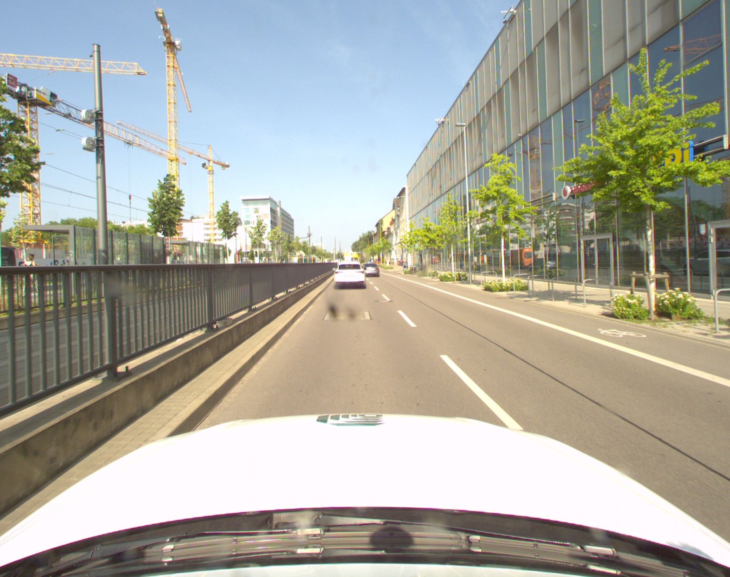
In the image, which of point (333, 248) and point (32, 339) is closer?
point (32, 339)

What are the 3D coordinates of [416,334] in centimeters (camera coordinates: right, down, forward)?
(104, 91, 848)

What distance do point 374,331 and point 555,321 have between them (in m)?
4.69

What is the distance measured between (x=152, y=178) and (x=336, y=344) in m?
16.2

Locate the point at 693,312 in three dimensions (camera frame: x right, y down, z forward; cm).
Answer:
(795, 56, 1034)

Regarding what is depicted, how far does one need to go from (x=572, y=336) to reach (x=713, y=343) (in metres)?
2.27

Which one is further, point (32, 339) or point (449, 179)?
point (449, 179)

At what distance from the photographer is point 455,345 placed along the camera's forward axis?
746 cm

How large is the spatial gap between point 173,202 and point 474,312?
1557 centimetres

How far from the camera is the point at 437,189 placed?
50.5 m

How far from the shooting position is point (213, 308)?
6.22m

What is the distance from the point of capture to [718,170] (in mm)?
9068

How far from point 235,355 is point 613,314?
10.1 metres

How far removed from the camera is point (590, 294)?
16.0 metres

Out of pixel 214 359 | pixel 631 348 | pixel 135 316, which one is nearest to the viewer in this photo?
pixel 135 316

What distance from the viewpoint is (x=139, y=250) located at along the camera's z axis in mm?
19253

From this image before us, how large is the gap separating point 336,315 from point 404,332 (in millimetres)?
3112

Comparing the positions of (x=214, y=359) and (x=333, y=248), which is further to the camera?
(x=333, y=248)

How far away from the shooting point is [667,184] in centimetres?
977

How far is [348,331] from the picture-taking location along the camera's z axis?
8892 mm

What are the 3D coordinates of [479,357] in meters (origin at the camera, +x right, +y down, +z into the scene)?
(1.78, 1.06, 6.54)

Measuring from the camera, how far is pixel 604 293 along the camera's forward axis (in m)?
16.1

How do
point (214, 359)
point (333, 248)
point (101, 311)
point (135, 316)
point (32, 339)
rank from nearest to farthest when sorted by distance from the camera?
point (32, 339) → point (101, 311) → point (135, 316) → point (214, 359) → point (333, 248)
